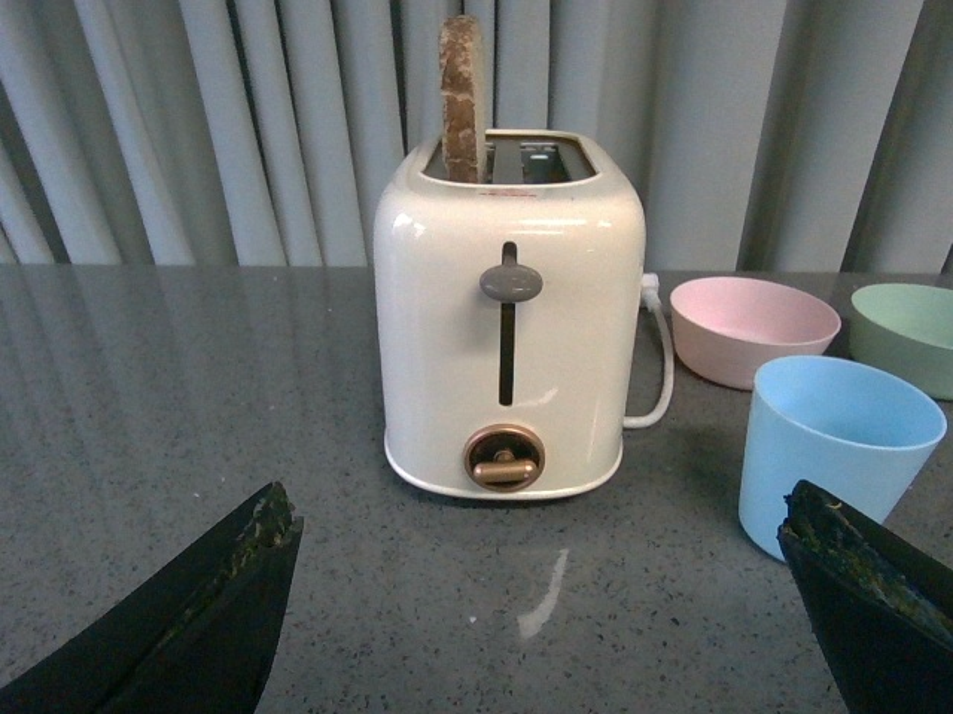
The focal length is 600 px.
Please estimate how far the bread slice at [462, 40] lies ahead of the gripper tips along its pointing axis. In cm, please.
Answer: 25.1cm.
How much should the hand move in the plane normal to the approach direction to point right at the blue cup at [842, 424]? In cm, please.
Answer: Right 17.9cm / down 10.7cm.
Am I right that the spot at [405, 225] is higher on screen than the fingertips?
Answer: Yes.
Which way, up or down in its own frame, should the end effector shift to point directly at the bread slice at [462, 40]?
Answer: Up.
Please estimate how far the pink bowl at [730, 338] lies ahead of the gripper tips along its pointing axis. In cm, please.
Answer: 27.3cm.
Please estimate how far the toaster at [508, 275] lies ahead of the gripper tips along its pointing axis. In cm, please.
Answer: 13.4cm.
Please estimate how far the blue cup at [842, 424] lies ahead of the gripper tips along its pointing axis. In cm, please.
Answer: 16.8cm.
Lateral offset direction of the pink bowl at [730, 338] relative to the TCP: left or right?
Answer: Right.
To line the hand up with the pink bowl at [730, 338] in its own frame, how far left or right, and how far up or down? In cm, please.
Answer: Right 16.1cm / down 11.2cm.
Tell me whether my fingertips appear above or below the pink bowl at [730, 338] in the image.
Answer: Below.
